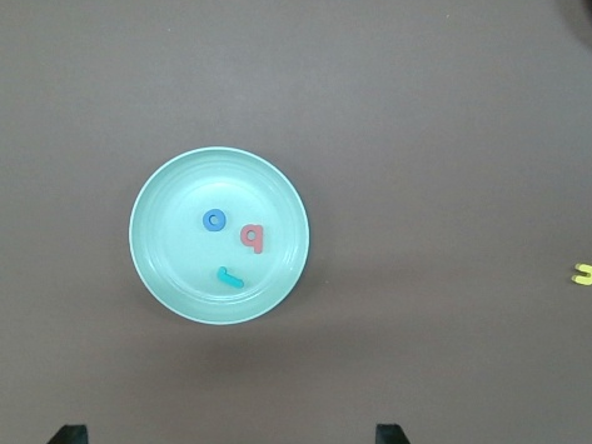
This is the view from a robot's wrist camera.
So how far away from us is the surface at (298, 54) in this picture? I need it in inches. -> 21.2 inches
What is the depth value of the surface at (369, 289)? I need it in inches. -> 22.5 inches
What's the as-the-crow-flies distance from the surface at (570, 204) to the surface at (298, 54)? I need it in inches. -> 14.0 inches
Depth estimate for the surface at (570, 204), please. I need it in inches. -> 22.8 inches
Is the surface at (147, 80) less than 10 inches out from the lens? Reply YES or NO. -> NO
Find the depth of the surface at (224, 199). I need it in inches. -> 21.3 inches
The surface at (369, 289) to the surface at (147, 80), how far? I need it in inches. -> 13.6 inches
